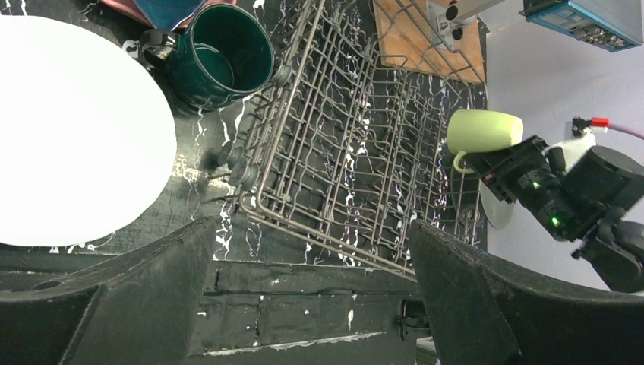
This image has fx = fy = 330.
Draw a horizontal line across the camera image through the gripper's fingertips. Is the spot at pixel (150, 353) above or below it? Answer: Below.
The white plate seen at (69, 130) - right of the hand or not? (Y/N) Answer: N.
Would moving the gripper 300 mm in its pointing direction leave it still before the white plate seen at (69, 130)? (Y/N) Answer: N.
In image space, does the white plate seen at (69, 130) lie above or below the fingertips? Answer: Above.
